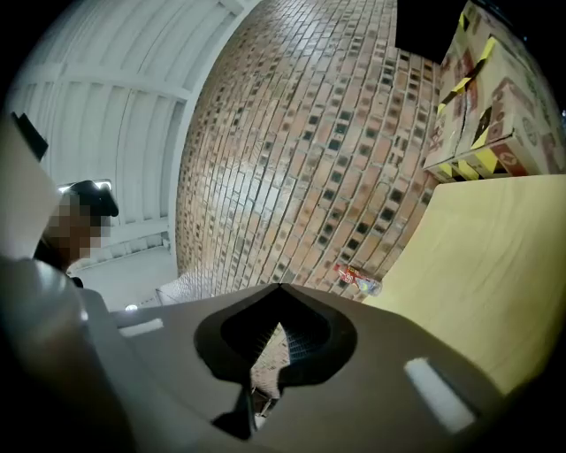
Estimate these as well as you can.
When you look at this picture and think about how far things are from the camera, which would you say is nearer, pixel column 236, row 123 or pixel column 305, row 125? Pixel column 305, row 125.
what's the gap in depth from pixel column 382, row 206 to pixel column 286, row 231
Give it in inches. About 8 inches.
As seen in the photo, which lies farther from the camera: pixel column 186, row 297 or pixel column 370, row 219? Pixel column 186, row 297.
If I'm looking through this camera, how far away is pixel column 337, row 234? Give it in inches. About 20 inches.
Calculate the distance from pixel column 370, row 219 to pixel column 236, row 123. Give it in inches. About 33 inches.
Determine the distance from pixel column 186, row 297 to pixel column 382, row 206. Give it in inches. About 99 inches.
